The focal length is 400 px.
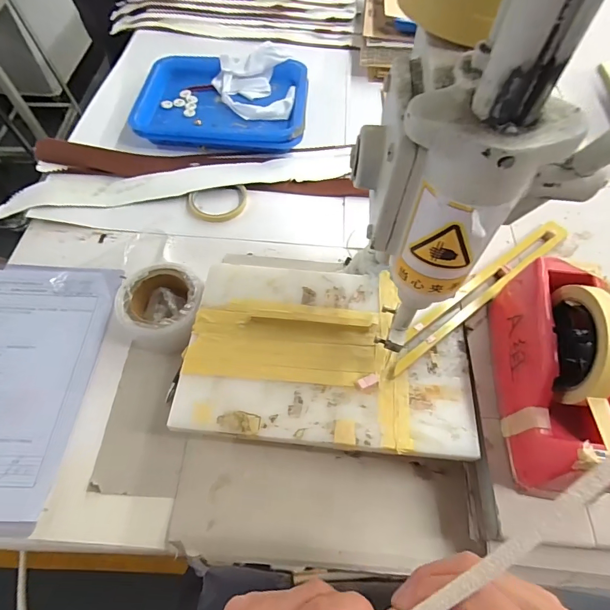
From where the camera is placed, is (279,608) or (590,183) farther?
(590,183)

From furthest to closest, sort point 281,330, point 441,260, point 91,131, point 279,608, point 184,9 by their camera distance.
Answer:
1. point 184,9
2. point 91,131
3. point 281,330
4. point 441,260
5. point 279,608

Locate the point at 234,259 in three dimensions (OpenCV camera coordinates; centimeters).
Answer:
(-9.9, -6.3, 55.4)

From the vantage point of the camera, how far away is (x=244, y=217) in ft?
1.949

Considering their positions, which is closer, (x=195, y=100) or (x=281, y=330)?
(x=281, y=330)

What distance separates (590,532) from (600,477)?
201mm

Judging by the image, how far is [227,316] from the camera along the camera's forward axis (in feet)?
1.449

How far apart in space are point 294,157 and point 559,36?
0.524 metres

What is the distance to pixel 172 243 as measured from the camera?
56.4 centimetres

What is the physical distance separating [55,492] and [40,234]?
355 millimetres

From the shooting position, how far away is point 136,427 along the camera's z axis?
0.436 m

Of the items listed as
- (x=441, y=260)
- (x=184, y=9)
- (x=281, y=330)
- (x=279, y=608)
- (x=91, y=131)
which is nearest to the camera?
(x=279, y=608)

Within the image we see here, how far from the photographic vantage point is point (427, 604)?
21.3cm

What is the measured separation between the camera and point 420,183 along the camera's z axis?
0.759ft

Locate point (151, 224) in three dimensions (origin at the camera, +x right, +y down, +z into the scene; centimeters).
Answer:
(-22.2, -11.7, 57.5)

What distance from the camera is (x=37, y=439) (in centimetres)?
42.9

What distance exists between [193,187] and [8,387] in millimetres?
360

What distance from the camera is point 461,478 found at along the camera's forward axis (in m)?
0.412

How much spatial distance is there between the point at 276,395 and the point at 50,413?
25.8 cm

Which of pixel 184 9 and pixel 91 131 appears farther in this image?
pixel 184 9

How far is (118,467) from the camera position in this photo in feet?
1.352

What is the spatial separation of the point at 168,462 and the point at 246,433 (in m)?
0.105

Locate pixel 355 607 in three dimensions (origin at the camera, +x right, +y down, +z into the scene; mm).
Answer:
(27, 163, 214)
